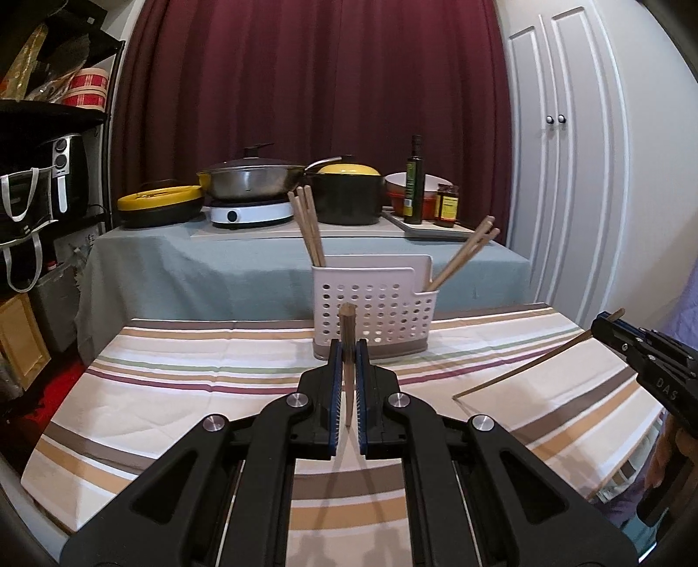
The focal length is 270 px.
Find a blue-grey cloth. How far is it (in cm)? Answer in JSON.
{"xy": [161, 272], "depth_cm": 53.8}
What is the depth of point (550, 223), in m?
0.84
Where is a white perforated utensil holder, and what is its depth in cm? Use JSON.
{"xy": [384, 286], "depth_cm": 36.0}
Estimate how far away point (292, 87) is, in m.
0.85
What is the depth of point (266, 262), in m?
0.58
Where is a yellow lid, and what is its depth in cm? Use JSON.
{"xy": [335, 168], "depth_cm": 69.3}
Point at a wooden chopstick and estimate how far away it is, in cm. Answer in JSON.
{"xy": [485, 225], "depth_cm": 31.1}
